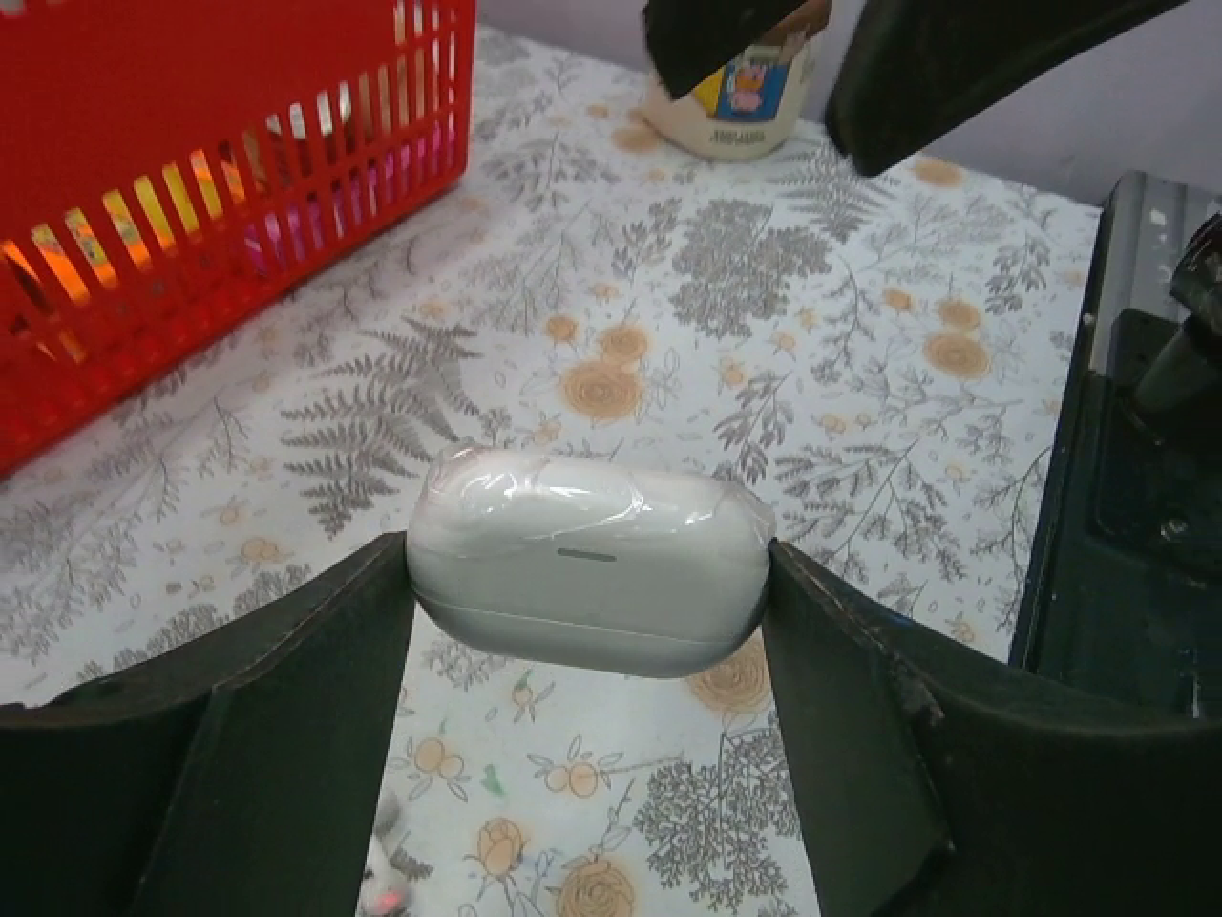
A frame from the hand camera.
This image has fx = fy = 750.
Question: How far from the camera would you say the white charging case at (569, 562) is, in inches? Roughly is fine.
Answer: around 5 in

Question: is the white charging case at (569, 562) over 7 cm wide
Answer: no

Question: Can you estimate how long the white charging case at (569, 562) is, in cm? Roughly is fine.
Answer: around 6 cm

